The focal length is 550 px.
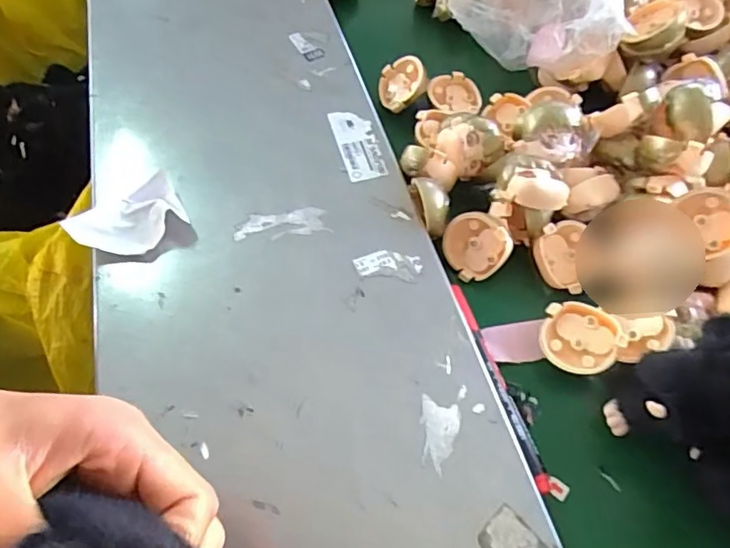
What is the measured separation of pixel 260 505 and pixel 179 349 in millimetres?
111

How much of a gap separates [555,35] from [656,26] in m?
0.080

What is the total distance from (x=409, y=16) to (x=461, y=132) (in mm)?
214

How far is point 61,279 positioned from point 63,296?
1.8 centimetres

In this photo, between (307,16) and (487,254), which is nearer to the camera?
(487,254)

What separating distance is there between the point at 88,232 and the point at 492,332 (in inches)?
11.74

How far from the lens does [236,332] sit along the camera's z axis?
14.35 inches

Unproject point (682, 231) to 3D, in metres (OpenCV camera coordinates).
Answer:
(0.216, -0.029, 0.384)

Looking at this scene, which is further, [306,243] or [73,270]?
[73,270]

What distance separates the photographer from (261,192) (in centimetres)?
42.3

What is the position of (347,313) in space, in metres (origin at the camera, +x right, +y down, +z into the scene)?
(-0.012, 0.026, 0.371)

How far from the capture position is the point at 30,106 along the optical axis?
777mm

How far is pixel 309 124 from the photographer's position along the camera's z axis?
0.464 m

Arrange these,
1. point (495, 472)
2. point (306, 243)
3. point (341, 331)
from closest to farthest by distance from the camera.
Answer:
1. point (495, 472)
2. point (341, 331)
3. point (306, 243)

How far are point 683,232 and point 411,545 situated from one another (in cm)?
27.1

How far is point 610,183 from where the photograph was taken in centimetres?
41.5

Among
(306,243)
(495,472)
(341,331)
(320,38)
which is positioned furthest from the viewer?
(320,38)

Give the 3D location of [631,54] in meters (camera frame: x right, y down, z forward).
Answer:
(0.222, -0.184, 0.462)

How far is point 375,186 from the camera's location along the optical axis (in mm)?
429

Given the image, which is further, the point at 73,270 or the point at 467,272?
the point at 73,270

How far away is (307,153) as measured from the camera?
1.459 ft

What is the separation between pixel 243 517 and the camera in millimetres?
311

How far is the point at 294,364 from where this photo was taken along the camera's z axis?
1.154 ft
